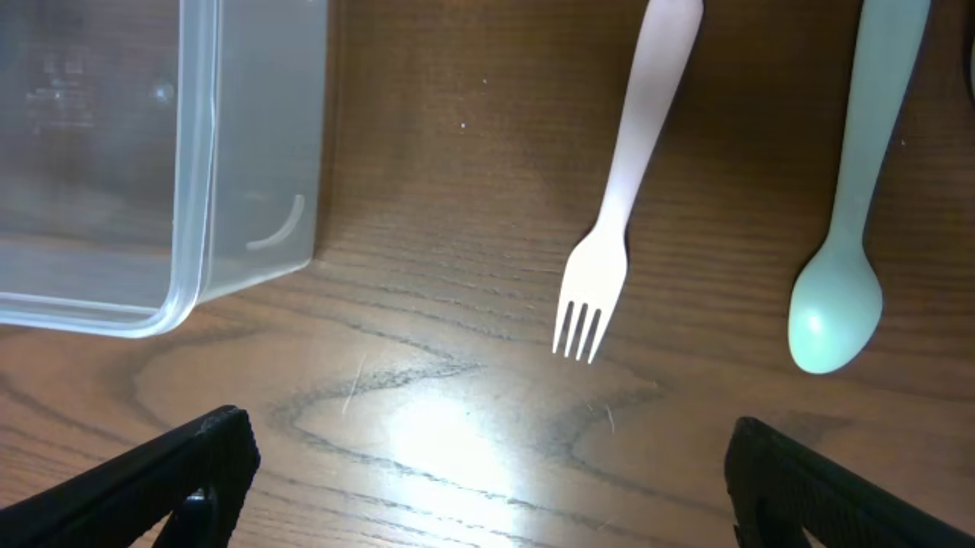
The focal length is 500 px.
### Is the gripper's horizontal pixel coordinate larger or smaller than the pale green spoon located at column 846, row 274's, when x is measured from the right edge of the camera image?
larger

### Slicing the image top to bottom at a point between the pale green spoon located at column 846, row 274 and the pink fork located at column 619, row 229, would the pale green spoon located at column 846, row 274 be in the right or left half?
right

